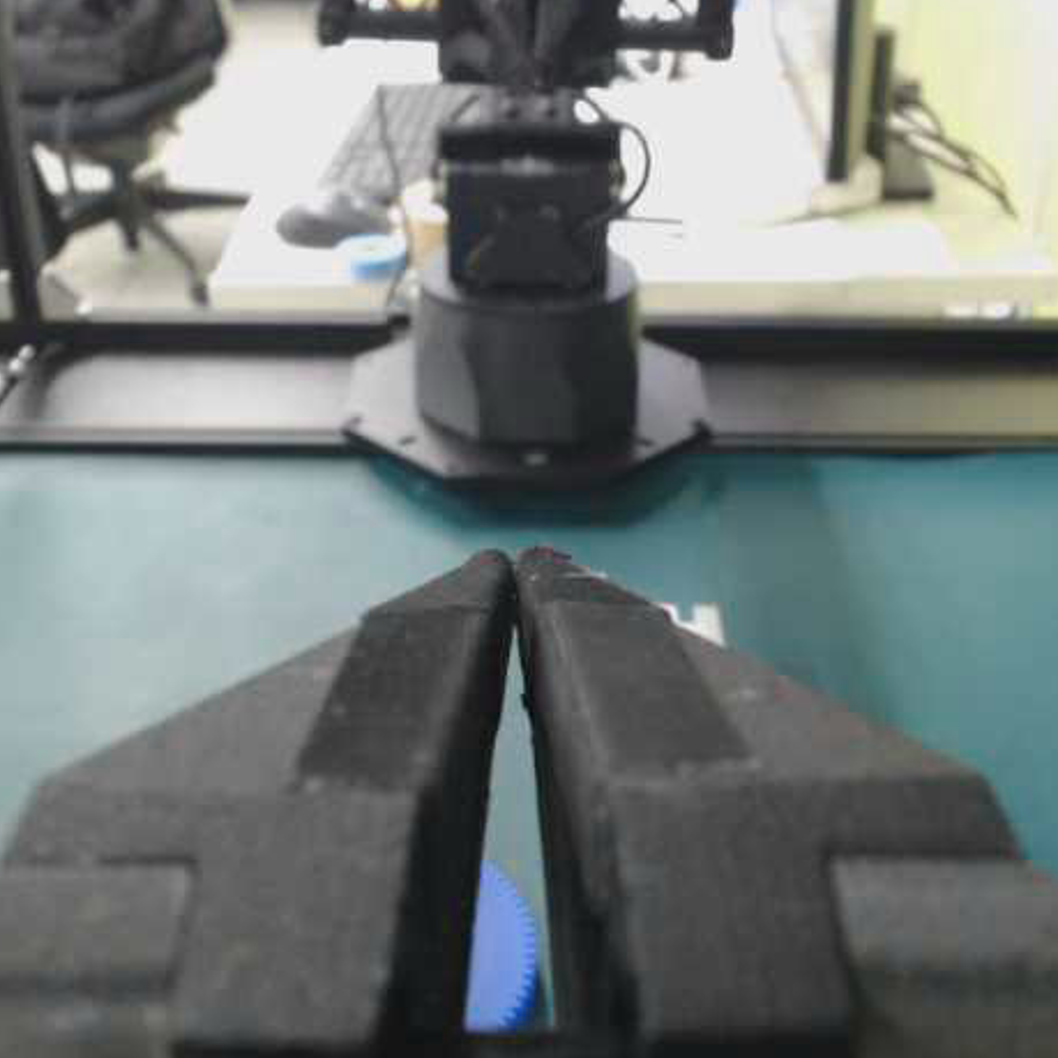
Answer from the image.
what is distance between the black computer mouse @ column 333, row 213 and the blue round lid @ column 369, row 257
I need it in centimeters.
I'd say 7.4 centimetres.
